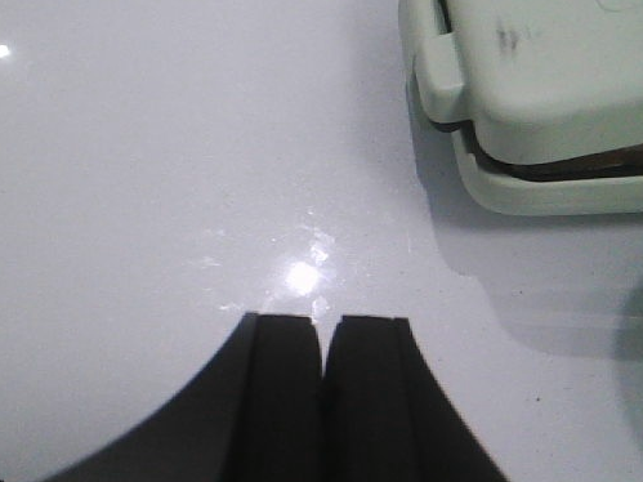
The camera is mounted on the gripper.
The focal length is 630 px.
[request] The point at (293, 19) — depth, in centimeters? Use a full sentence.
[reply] The camera is separated from the point at (293, 19) by 50.3 centimeters.
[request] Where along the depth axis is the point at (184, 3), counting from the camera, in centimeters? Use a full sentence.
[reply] In this image, the depth of the point at (184, 3) is roughly 52.2 centimeters.
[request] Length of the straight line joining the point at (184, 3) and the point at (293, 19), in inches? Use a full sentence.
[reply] In the real scene, the point at (184, 3) and the point at (293, 19) are separated by 3.7 inches, point to point.
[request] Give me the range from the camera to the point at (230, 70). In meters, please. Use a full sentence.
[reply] In this image, the depth of the point at (230, 70) is roughly 0.475 meters.
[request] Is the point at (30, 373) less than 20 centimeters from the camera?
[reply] no
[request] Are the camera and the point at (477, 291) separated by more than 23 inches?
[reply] no
